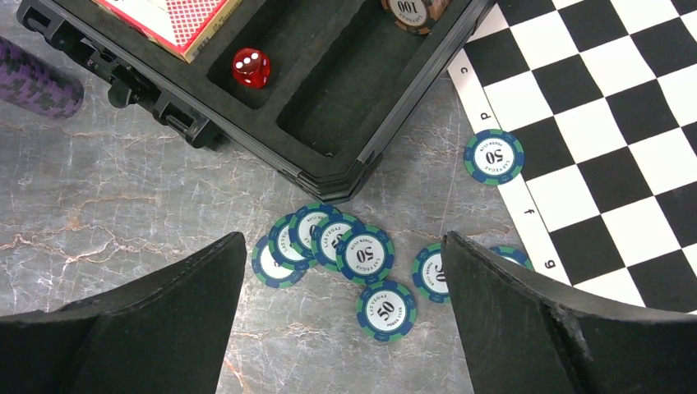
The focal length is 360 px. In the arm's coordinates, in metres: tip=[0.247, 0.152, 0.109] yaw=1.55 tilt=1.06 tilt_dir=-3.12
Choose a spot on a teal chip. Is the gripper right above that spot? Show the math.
Teal chip: pixel (385, 304)
Where the gripper would land: (356, 246)
Offset right in the image ≈ 0.019 m
Offset up in the image ≈ -0.038 m
Image right, in the arm's axes = (cos(yaw), sin(yaw)) = (cos(1.55), sin(1.55)) = (0.021, 1.000)
Image up, in the arm's axes = (-sin(yaw), cos(yaw)) = (-1.000, 0.021)
Move = offset right × image right + offset up × image up = 0.019 × (0.021, 1.000) + (-0.038) × (-1.000, 0.021) = (0.038, 0.018) m
New position = tip + move = (0.247, 0.152) + (0.038, 0.018) = (0.285, 0.170) m
Distance to move = √(0.038² + 0.018²) = 0.042 m
Lined up (within 0.02 m)? 0.042 ≥ 0.02, so no
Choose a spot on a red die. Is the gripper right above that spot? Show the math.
Red die: pixel (250, 61)
Where the gripper would land: (356, 246)
Offset right in the image ≈ -0.058 m
Offset up in the image ≈ 0.108 m
Image right, in the arm's axes = (cos(yaw), sin(yaw)) = (cos(1.55), sin(1.55)) = (0.021, 1.000)
Image up, in the arm's axes = (-sin(yaw), cos(yaw)) = (-1.000, 0.021)
Move = offset right × image right + offset up × image up = -0.058 × (0.021, 1.000) + 0.108 × (-1.000, 0.021) = (-0.109, -0.056) m
New position = tip + move = (0.247, 0.152) + (-0.109, -0.056) = (0.138, 0.096) m
Distance to move = √((-0.109)² + (-0.056)²) = 0.123 m
Lined up (within 0.02 m)? 0.123 ≥ 0.02, so no
